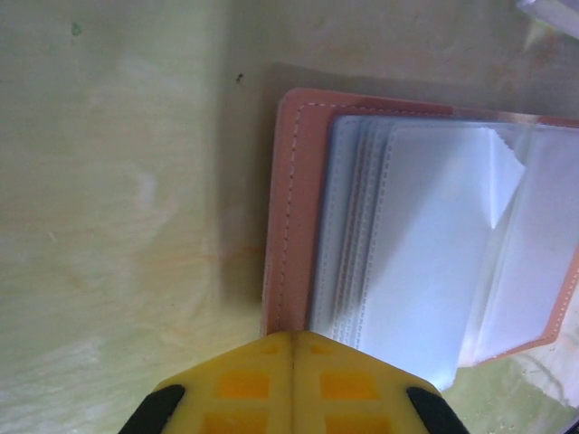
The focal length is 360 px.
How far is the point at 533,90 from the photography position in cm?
12.9

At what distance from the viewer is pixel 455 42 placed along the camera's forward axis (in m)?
0.100

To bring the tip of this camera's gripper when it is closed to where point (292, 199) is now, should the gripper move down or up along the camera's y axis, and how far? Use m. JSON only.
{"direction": "up", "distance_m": 0.034}

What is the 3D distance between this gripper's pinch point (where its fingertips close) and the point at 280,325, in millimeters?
8

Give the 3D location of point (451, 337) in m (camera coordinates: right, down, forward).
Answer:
(0.056, 0.041, 0.121)

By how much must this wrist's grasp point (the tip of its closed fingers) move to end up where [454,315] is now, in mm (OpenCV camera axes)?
(54, 3, 23)

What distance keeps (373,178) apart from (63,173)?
0.204 ft

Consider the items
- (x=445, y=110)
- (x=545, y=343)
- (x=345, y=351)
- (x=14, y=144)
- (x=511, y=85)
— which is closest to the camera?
(x=14, y=144)

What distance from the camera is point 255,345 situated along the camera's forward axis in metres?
0.081

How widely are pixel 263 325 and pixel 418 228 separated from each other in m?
0.048

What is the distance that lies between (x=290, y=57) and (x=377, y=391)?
6.8 cm

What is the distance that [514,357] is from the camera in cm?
20.8

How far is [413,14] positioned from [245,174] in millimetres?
60

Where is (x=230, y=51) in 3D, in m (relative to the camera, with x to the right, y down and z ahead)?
(-0.011, -0.032, 0.069)

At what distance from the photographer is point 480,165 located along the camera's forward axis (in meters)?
0.099

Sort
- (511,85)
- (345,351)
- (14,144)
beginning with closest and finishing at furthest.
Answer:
(14,144), (345,351), (511,85)

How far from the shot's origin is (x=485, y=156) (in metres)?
0.099

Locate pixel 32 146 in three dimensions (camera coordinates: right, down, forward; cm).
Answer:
(-4.2, -1.1, 5.7)

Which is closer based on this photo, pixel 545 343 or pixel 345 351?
pixel 345 351

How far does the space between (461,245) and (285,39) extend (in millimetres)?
78

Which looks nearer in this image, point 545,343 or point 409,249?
point 409,249

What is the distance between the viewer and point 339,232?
0.085 m

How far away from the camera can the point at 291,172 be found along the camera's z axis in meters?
0.077

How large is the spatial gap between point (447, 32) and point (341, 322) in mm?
84

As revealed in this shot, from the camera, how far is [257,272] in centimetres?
8.9

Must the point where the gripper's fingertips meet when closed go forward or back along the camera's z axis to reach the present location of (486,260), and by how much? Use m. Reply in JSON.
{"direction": "forward", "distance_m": 0.023}

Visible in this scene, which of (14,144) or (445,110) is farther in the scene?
(445,110)
